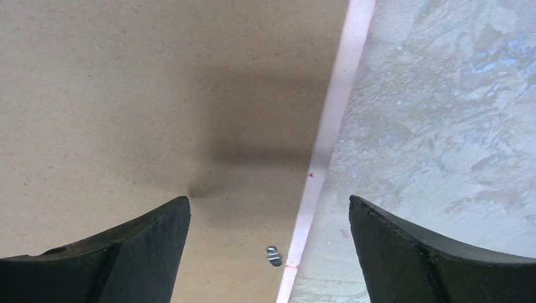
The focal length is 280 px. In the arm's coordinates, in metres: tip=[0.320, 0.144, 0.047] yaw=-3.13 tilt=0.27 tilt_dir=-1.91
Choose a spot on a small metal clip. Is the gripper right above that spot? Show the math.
Small metal clip: at (274, 257)
Spot straight below the gripper: (265, 171)
Offset right in the picture: about 0.007 m
Offset up in the picture: about -0.085 m
Picture right, in the arm's axes = (cos(yaw), sin(yaw)) = (cos(-3.13), sin(-3.13)) = (-1.000, -0.012)
Picture up, in the arm's axes = (-sin(yaw), cos(yaw)) = (0.012, -1.000)
Move = offset right * picture right + offset up * picture up = 0.007 * (-1.000, -0.012) + (-0.085) * (0.012, -1.000) = (-0.008, 0.085) m
Target = tip + move = (0.320, 0.144) + (-0.008, 0.085) = (0.312, 0.229) m
Length of the move = sqrt((-0.008)^2 + 0.085^2) = 0.085 m
Lined up (within 0.02 m)? 0.085 >= 0.02, so no
